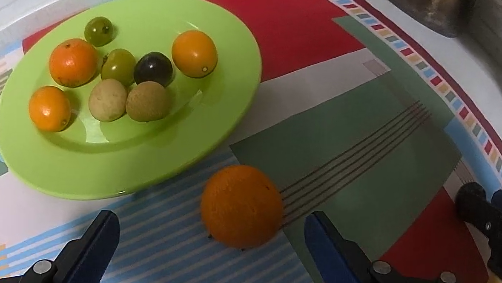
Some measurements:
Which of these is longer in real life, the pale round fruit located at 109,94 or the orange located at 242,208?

The orange.

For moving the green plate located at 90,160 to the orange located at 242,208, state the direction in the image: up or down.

Down.

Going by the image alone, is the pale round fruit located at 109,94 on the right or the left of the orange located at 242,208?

Left.

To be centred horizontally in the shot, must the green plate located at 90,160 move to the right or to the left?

Right.

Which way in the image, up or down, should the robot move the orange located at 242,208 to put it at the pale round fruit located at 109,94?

Up.

